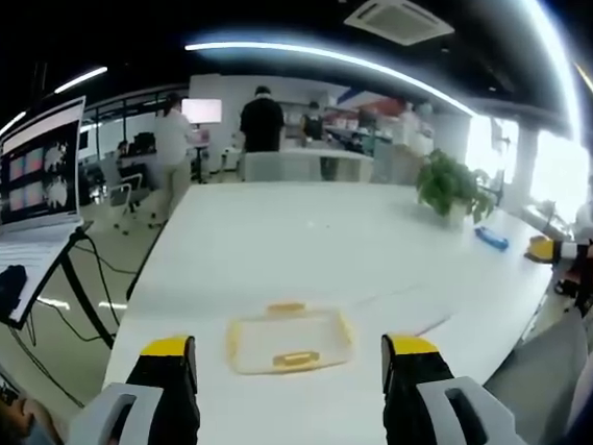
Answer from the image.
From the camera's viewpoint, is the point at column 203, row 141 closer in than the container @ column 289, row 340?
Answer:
No
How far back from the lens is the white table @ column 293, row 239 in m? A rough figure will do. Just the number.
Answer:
0.6
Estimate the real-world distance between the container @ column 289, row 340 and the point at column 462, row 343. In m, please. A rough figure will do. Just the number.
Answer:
0.3
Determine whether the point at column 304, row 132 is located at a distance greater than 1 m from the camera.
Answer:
Yes
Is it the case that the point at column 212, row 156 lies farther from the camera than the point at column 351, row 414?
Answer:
Yes
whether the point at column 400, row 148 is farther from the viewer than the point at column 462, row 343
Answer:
Yes
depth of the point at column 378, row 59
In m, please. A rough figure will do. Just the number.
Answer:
2.7
